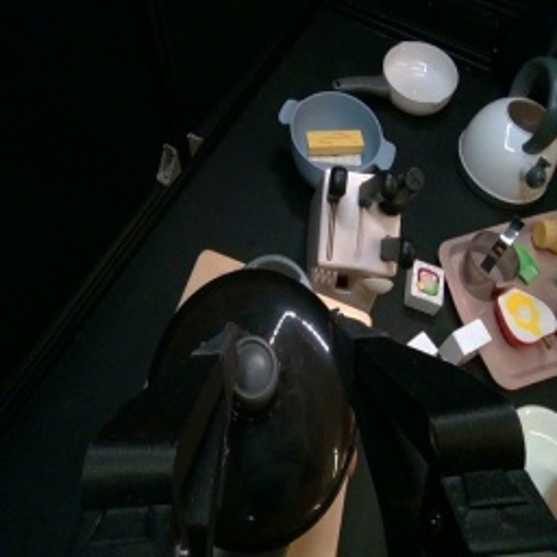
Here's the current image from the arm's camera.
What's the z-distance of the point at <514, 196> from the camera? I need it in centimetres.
50.9 cm
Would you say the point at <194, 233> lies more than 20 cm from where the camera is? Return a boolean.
True
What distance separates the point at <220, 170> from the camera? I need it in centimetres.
56.9 cm
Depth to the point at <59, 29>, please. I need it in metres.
0.346 m
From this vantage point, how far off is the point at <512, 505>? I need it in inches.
2.6 in
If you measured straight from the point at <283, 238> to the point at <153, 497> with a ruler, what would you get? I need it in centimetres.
45.0 cm
